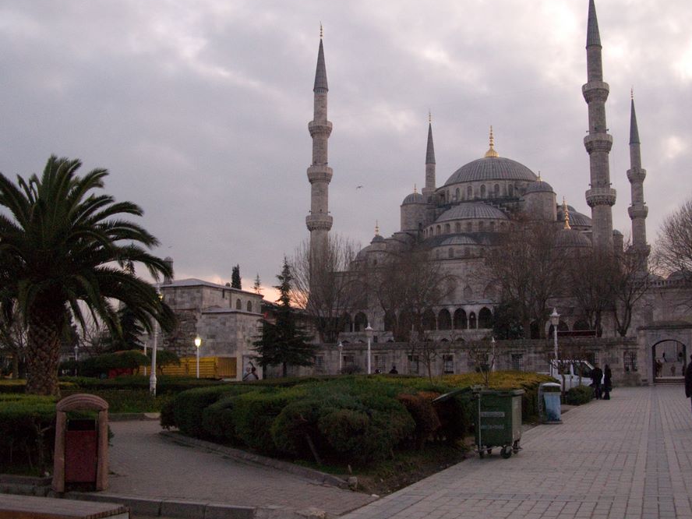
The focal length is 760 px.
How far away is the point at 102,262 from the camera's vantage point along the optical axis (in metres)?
14.5

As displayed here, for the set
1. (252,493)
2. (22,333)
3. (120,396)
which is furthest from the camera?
(22,333)

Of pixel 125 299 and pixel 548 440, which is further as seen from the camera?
pixel 125 299

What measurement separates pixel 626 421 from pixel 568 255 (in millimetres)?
31527

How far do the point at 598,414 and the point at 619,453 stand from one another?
8.72 meters

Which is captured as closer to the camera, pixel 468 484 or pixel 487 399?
pixel 468 484

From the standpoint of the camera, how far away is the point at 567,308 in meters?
56.6

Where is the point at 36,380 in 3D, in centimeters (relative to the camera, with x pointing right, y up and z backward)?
(-561, -220, -1381)

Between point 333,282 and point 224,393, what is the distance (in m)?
35.2

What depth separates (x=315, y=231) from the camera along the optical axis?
56725mm

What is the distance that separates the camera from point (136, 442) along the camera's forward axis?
38.1 feet

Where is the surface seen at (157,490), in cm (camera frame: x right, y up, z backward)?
(-191, -233, -766)

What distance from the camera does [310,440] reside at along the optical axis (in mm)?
8869

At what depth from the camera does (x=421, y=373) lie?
4277 cm

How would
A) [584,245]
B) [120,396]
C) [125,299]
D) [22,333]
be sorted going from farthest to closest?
1. [584,245]
2. [22,333]
3. [120,396]
4. [125,299]

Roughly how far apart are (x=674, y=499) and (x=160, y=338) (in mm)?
40910

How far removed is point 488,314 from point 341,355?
21352 millimetres

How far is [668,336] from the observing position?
121 feet

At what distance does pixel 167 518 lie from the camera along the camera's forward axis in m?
6.92

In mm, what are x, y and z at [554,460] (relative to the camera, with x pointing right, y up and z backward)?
(2724, -2622, -9818)

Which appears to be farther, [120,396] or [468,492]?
[120,396]

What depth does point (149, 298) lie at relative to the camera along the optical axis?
14657 mm

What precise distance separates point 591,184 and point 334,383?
4652 cm
